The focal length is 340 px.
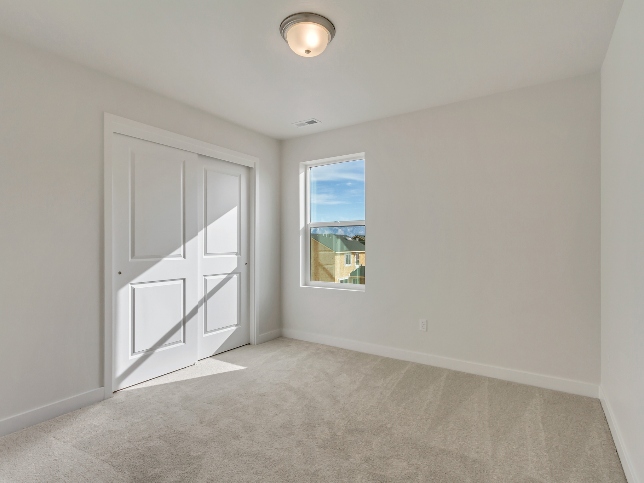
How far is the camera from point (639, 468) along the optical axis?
1535mm

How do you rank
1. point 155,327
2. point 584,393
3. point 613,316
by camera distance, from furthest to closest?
1. point 155,327
2. point 584,393
3. point 613,316

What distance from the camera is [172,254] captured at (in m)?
3.38

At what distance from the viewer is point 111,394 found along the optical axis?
2.83 metres

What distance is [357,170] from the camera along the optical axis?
4114mm

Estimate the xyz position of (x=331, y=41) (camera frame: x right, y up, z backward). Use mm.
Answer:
(65, 1359, -2322)

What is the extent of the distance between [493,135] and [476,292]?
1457 mm

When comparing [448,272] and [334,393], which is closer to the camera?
[334,393]

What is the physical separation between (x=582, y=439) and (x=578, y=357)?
816mm

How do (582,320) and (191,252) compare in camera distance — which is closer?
(582,320)

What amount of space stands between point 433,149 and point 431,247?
38.8 inches

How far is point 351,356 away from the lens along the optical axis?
3.72m

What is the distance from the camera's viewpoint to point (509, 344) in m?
2.99

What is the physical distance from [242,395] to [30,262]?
1.79 meters

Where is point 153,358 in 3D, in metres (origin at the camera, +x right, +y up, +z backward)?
(-1.53, -1.07, -3.19)

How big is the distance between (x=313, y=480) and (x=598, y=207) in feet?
9.17

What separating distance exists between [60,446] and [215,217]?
2292 mm

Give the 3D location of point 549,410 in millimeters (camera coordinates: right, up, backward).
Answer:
(1655, -1232, -2415)

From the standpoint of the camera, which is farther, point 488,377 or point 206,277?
point 206,277

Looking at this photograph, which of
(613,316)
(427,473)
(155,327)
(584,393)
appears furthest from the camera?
(155,327)

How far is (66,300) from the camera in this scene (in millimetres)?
2601

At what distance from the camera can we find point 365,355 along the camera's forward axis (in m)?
3.77

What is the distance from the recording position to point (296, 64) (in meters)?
2.63
